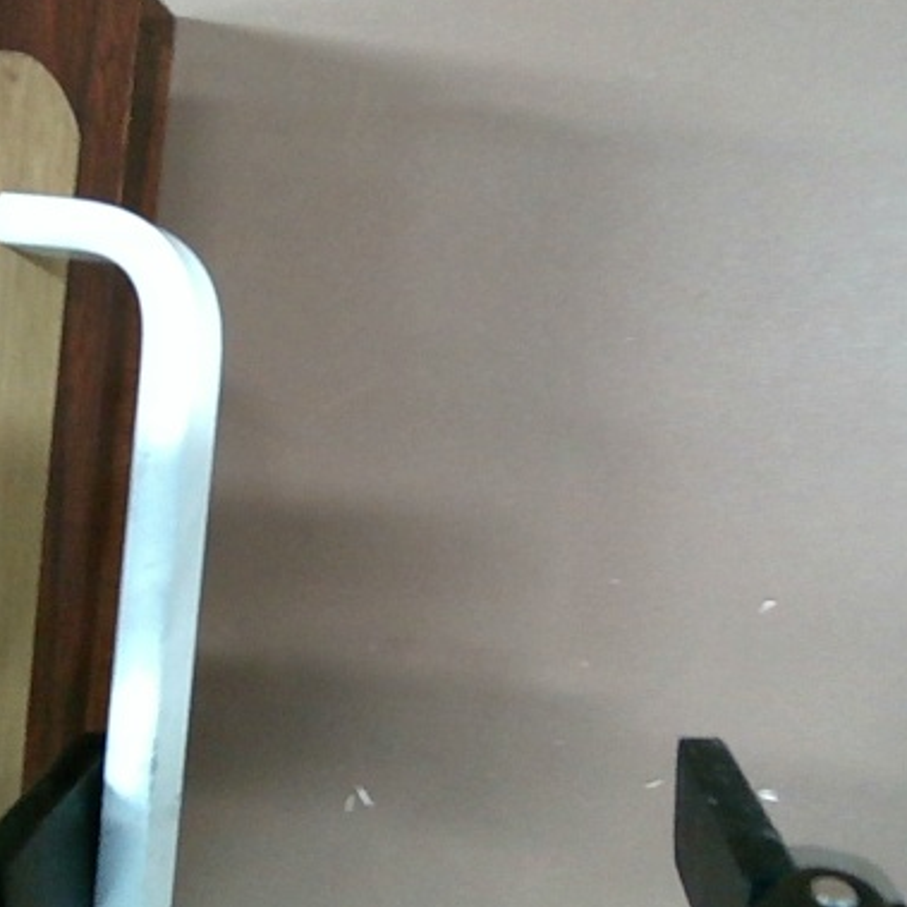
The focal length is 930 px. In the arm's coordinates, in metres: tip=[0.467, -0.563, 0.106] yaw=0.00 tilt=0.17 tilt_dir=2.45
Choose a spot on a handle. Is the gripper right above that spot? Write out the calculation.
Handle: pixel (161, 570)
Going straight down, the gripper lands at: (480, 649)
Offset right in the picture ≈ -0.026 m
Offset up in the picture ≈ 0.043 m
Picture right, in the arm's axes = (cos(yaw), sin(yaw)) = (cos(0.00), sin(0.00)) = (1.000, 0.000)
Picture up, in the arm's axes = (-sin(yaw), cos(yaw)) = (0.000, 1.000)
Move = offset right × picture right + offset up × picture up = -0.026 × (1.000, 0.000) + 0.043 × (0.000, 1.000) = (-0.026, 0.043) m
New position = tip + move = (0.467, -0.563) + (-0.026, 0.043) = (0.441, -0.520) m
Distance to move = √((-0.026)² + 0.043²) = 0.050 m
Lined up (within 0.02 m)? 0.050 ≥ 0.02, so no
